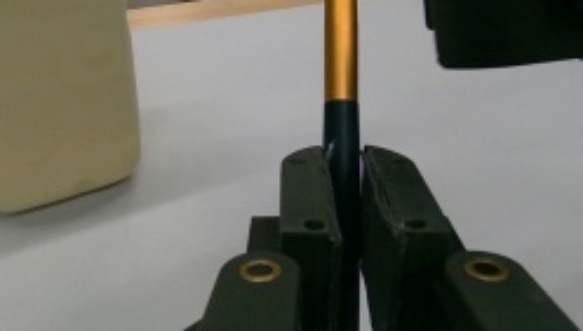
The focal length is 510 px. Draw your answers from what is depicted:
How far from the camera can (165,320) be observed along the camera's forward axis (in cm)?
20.2

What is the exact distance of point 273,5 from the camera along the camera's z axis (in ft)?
1.742

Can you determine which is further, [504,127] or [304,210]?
[504,127]

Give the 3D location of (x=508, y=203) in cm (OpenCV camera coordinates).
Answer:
(12.2, 2.1, 28.5)

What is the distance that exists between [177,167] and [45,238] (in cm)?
7.7

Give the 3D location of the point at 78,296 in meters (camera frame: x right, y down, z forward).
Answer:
(-0.087, 0.054, 0.207)

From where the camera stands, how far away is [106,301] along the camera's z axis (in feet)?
0.679

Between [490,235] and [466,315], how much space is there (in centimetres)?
21.6

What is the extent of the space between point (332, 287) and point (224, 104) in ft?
0.910

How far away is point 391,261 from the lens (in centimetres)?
7.6

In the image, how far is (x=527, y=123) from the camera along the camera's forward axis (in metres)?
0.361

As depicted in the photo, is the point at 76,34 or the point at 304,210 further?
the point at 76,34

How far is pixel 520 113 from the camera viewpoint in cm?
37.0

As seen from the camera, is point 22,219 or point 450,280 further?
point 22,219

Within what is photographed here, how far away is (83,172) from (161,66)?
152mm

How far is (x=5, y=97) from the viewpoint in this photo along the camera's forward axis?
0.199 metres

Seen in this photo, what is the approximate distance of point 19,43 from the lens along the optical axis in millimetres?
191
